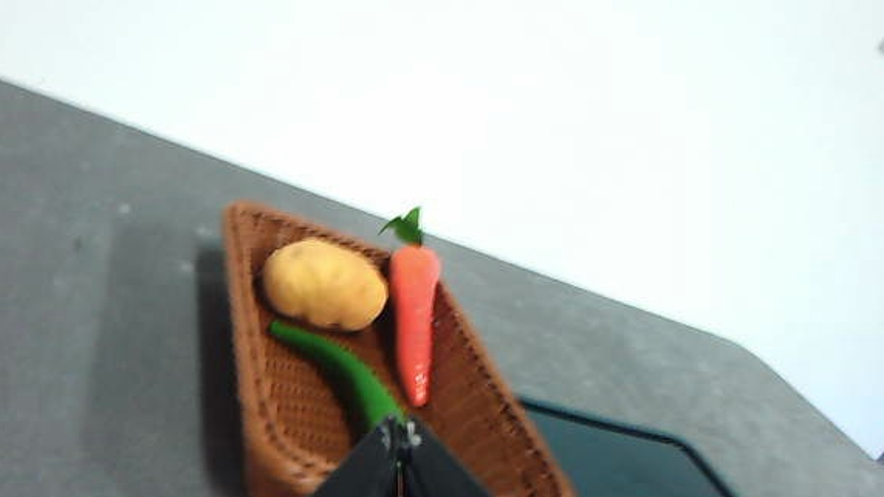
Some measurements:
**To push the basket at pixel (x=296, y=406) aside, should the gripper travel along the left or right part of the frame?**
Left.

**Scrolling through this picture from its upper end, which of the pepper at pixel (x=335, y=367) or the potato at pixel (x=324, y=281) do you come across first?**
The potato.

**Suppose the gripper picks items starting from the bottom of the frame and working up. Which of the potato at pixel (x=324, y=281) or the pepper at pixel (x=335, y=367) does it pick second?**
The potato.

